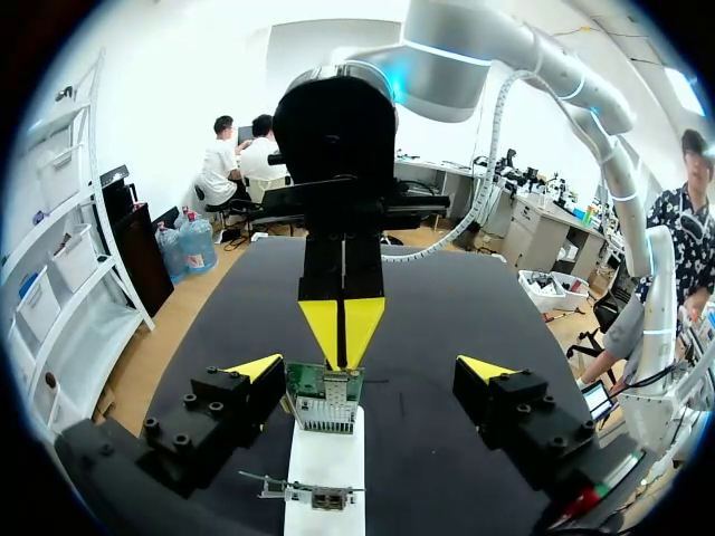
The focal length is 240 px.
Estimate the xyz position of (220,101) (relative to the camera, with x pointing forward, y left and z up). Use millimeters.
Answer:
(1756, 1711, 1996)

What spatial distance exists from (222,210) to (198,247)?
1.908ft

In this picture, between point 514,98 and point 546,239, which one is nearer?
point 546,239

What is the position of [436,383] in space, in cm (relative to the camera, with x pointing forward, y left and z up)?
(29.1, -9.4, -15.3)

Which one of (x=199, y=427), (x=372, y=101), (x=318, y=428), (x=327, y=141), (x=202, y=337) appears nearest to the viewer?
(x=199, y=427)

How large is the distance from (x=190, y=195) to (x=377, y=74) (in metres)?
2.624

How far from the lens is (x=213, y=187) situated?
5.531 feet

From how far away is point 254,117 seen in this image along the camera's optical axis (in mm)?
2224

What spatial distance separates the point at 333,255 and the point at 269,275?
35.9 cm

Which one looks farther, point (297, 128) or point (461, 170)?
point (461, 170)

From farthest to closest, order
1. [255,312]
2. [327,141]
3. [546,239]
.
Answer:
[546,239]
[255,312]
[327,141]

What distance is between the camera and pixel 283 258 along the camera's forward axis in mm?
501

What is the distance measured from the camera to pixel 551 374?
0.953 ft

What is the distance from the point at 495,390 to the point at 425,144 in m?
2.819

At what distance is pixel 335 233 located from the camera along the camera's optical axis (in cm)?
14.5

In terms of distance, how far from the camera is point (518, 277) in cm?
164.4

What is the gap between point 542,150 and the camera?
81.75 inches

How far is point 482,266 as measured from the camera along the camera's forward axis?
1.819ft

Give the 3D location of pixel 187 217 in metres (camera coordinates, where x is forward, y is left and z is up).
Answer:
(1.461, 1.481, 0.459)

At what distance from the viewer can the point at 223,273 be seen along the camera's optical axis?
1627 millimetres

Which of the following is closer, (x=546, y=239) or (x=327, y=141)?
(x=327, y=141)

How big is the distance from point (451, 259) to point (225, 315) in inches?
20.36

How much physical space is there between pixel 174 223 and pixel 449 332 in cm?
220.5
